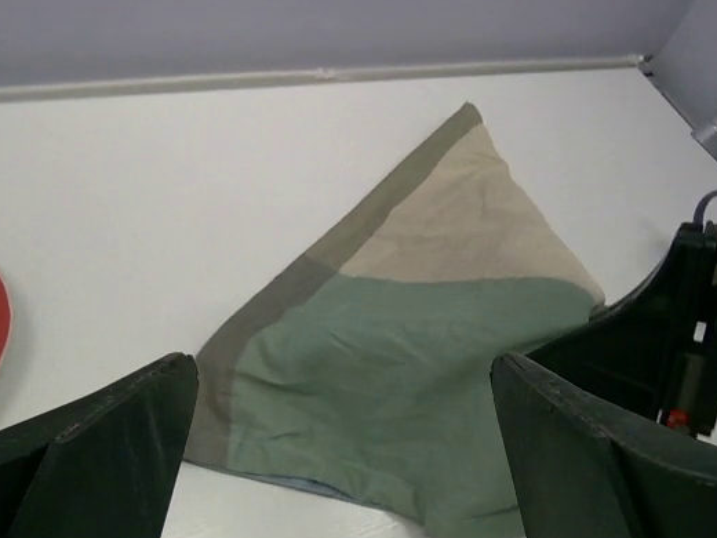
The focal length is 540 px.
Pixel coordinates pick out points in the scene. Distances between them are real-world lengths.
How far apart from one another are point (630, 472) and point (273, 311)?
0.392 metres

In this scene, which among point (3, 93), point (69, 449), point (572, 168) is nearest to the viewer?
point (69, 449)

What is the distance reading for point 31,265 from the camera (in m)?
0.441

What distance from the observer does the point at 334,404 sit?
16.14 inches

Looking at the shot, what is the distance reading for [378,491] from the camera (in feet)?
1.239

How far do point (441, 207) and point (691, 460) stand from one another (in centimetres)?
50.3

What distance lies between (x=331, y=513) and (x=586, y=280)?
346 mm

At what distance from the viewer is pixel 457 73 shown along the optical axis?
29.29 inches

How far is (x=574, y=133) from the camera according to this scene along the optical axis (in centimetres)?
69.9

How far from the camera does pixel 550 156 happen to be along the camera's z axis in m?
0.658

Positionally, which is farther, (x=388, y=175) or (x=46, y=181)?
(x=388, y=175)

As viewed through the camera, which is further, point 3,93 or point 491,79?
point 491,79

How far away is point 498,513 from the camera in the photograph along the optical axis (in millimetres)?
380

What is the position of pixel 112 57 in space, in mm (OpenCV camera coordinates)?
(-263, -226, 590)

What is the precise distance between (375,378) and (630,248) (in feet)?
1.150

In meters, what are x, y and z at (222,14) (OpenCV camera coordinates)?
(-0.145, -0.272, 0.593)

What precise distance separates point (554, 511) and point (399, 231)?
1.445ft

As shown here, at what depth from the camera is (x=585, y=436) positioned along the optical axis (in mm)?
87

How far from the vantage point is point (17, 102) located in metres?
0.552

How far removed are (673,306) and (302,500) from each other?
0.866 feet

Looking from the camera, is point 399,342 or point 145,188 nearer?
point 399,342

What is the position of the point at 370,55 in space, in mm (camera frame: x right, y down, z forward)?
(15, -271, 703)

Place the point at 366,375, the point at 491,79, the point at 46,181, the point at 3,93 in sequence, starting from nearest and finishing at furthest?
1. the point at 366,375
2. the point at 46,181
3. the point at 3,93
4. the point at 491,79
